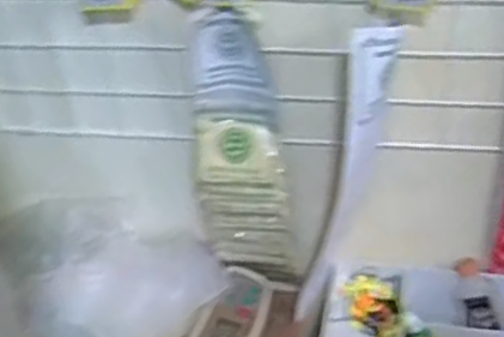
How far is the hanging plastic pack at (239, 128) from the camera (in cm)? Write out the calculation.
Endpoints: (226, 7), (265, 277)
Real size ≈ 29.5 cm
Apparent size = √((265 - 226)² + (277 - 7)²) = 273 px
Focal length ≈ 780 px
Distance = focal length × real size / apparent size = 780 × 29.5 / 273 = 84.3 cm
